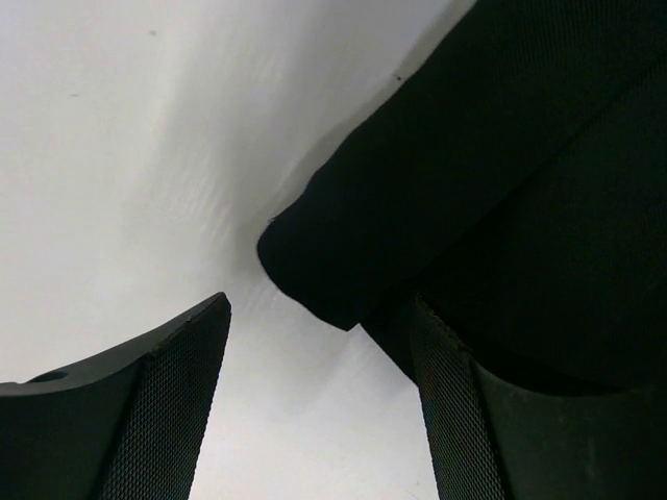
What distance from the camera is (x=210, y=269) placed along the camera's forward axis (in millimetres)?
168

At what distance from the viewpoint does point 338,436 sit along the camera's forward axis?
200 millimetres

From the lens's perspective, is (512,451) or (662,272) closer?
(512,451)

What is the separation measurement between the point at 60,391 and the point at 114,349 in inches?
1.29

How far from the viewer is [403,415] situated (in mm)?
191

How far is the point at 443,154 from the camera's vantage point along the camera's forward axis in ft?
0.432

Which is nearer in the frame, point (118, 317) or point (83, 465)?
point (83, 465)

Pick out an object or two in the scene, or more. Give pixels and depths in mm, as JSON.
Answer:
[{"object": "skirt", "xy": [489, 177], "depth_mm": 133}]

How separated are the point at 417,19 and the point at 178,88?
0.272ft

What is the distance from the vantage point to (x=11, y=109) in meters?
0.149

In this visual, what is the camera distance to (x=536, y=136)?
126 millimetres

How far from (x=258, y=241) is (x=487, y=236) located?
0.274 feet

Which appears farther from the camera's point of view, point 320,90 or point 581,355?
point 581,355

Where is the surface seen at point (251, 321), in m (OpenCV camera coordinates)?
(-0.035, 0.029, 0.177)

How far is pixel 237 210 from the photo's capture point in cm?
15.8

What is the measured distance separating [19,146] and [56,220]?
3.0 centimetres

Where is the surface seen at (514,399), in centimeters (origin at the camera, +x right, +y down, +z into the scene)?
(2.7, 2.2, 6.1)

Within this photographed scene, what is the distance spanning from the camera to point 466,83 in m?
0.124
